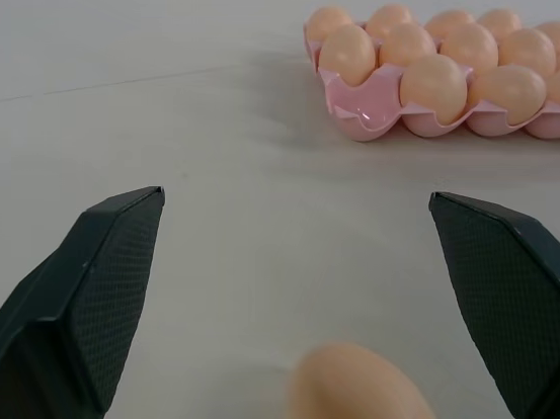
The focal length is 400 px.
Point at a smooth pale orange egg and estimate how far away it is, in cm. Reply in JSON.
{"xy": [347, 54], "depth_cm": 26.6}
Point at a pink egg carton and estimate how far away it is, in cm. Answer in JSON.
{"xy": [366, 110], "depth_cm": 25.4}
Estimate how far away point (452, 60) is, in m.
0.252
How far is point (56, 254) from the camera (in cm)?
6.6
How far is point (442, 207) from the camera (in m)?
0.098
